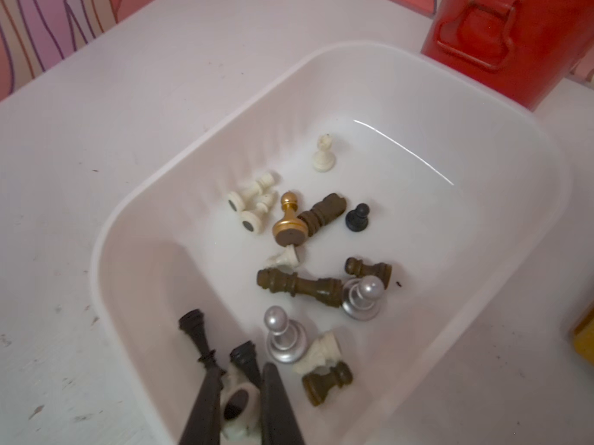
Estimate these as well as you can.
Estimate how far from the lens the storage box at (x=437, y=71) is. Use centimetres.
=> 20.9 cm, roughly.
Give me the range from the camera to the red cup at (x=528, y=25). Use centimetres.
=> 19.1 cm, roughly.
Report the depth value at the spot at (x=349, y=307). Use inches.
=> That's 7.7 in.
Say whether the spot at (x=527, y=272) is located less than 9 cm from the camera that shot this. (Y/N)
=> N
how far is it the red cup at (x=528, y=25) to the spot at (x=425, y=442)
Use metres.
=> Looks like 0.226 m.
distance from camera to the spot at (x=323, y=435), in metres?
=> 0.177 m, roughly.
